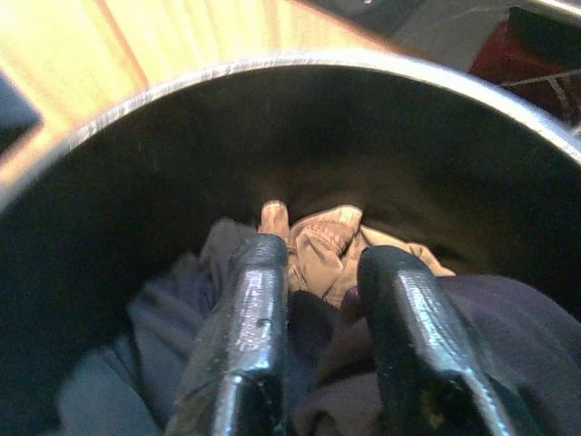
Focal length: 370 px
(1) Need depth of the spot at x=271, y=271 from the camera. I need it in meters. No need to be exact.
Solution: Roughly 0.07 meters from the viewpoint.
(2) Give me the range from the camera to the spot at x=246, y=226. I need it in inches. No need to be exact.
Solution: 12 inches or so.
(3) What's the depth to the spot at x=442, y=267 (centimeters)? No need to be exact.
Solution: 28 centimeters from the camera.
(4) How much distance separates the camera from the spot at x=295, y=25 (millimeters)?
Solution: 570 millimeters, roughly.
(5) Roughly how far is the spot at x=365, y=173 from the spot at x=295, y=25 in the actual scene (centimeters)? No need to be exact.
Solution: It comes to 40 centimeters.
